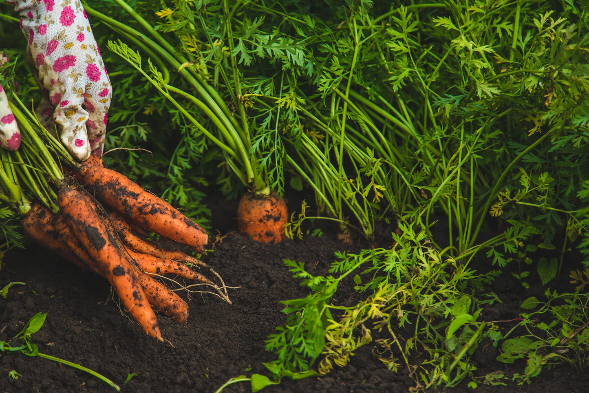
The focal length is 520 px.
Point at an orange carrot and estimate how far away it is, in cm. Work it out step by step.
Location: (107, 256)
Edge pixels: (61, 185), (161, 340)
Apparent span = sqrt((161 - 61)**2 + (340 - 185)**2) = 184 px
Physical span ~ 15.9 cm
Distance = focal length * physical span / apparent span = 520 * 15.9 / 184 = 44.9 cm
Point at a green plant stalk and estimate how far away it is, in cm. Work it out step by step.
Location: (345, 114)
Edge pixels: (339, 218), (355, 18)
Apparent span = sqrt((355 - 339)**2 + (218 - 18)**2) = 201 px
Physical span ~ 19.8 cm
Distance = focal length * physical span / apparent span = 520 * 19.8 / 201 = 51.2 cm
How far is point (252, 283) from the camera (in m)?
0.504
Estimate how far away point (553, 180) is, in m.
0.463
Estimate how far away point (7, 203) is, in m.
0.467
